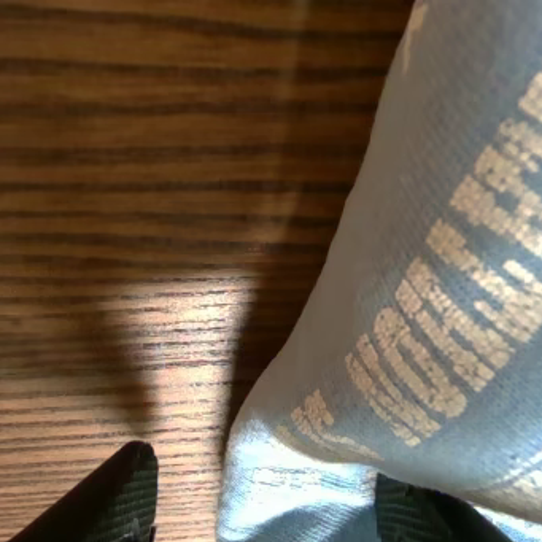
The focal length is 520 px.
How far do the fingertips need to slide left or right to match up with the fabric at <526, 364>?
Right: 1.5 in
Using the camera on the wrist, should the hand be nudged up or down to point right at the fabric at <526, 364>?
Up
